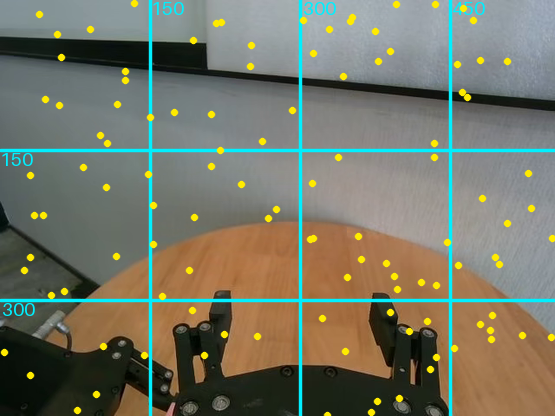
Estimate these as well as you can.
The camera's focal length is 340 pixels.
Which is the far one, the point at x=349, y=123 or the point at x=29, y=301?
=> point at x=29, y=301
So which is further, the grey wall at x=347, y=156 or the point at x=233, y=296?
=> grey wall at x=347, y=156
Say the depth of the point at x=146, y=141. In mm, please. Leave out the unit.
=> 891
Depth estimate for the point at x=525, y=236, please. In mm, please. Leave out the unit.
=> 473
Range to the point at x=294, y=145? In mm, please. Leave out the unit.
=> 637
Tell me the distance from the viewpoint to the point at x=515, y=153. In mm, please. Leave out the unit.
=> 441
